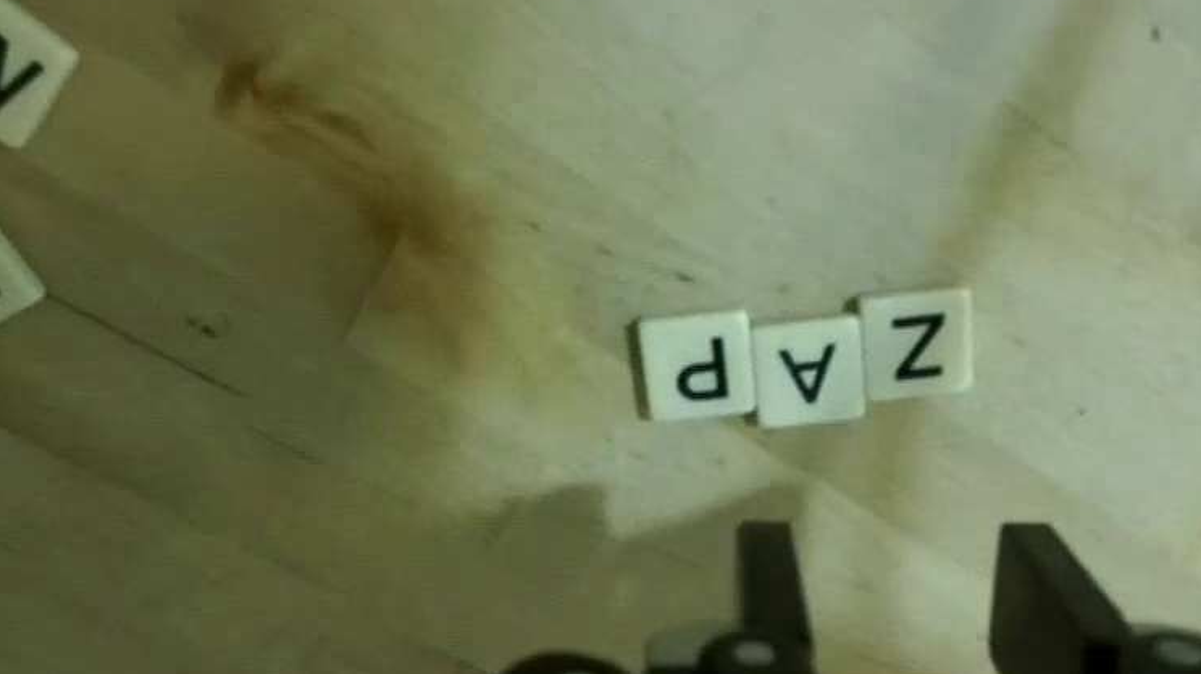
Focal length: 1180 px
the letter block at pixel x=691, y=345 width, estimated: 19 mm
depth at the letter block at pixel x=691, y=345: 203 mm
